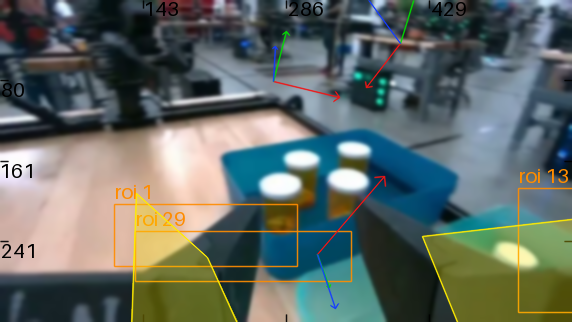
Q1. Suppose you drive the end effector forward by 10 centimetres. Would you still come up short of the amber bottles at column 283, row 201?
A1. yes

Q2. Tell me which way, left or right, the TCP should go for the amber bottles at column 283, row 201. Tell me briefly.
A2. Should be left.

